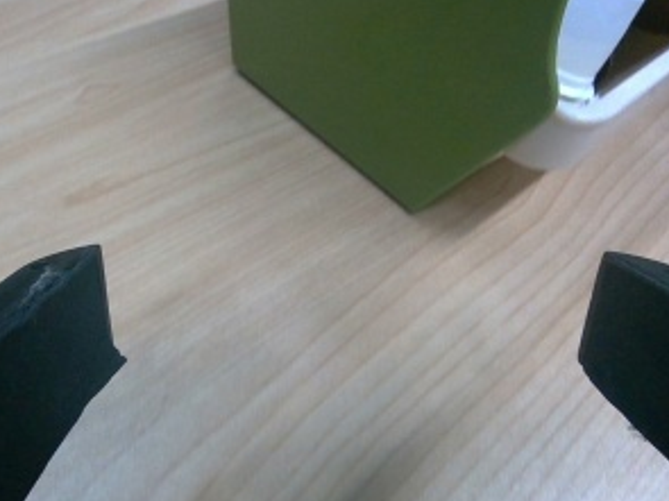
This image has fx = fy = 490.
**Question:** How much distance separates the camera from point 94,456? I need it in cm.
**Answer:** ~12.8 cm.

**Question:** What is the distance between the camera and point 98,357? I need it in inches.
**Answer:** ~3.3 in.

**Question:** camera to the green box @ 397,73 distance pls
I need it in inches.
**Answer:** ~6.2 in.

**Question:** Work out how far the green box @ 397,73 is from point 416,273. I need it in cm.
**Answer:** ~6.7 cm.

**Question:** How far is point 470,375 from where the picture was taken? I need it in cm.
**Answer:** ~15.5 cm.

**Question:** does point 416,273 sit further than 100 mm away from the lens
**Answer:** Yes.

